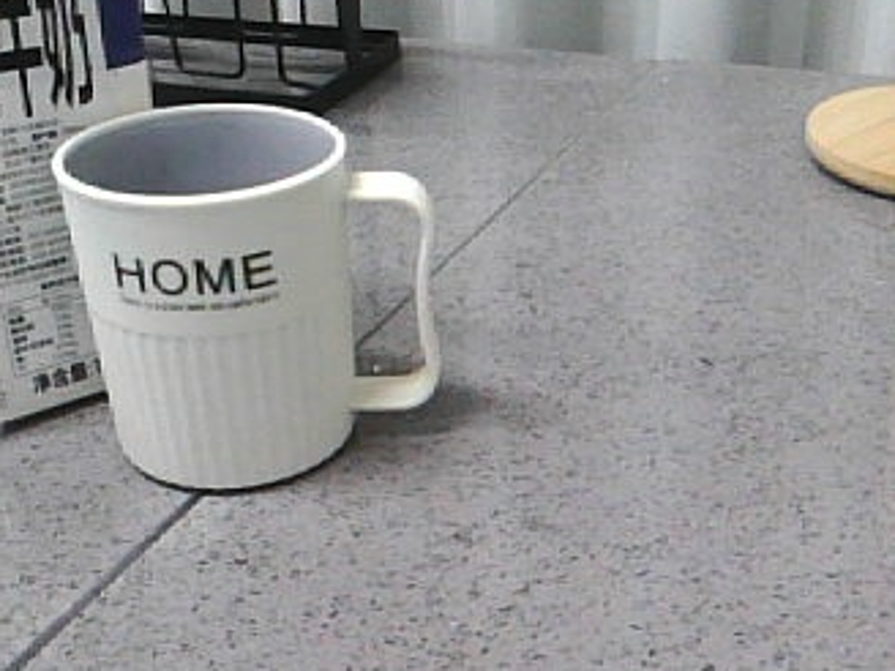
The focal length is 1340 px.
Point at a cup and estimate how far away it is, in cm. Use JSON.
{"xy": [211, 295], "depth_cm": 37.1}
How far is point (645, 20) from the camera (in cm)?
78.9
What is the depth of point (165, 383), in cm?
38.9
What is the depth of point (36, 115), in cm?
39.8
